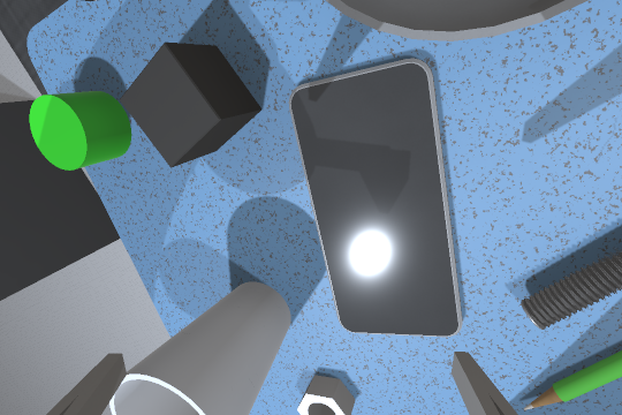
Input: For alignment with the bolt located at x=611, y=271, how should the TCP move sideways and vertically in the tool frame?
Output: Right 13.1 centimeters / up 0.4 centimeters.
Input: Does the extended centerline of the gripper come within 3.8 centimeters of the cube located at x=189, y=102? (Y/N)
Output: N.
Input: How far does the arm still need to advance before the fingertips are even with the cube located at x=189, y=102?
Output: 8.7 centimeters.
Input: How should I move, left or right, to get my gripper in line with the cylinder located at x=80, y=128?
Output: Left.
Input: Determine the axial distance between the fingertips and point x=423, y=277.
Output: 8.5 centimeters.
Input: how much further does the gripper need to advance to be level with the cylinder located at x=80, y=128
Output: 12.2 centimeters.
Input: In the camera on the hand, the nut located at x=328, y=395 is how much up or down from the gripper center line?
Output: Down 11.3 centimeters.
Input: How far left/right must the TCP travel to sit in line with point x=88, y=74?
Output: Left 13.8 centimeters.
